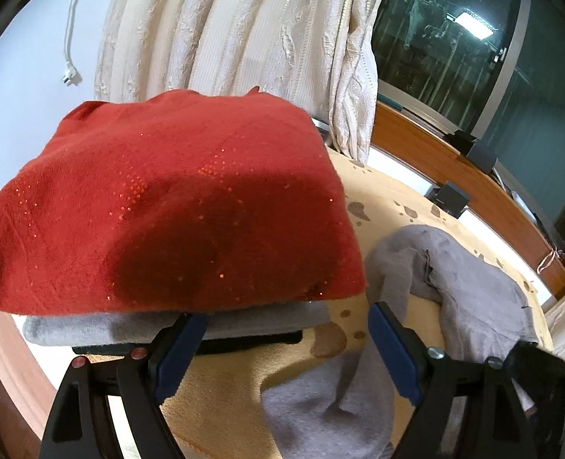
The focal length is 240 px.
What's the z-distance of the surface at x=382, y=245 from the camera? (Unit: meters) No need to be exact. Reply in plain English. The camera is 0.31 m from the surface at x=382, y=245.
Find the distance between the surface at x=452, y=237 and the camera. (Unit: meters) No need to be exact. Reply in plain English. Close to 0.42 m.
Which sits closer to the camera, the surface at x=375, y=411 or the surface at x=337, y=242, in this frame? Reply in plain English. The closer one is the surface at x=337, y=242.
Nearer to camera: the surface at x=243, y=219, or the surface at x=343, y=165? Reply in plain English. Going with the surface at x=243, y=219.
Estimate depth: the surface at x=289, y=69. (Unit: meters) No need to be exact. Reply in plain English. Depth: 0.51 m.
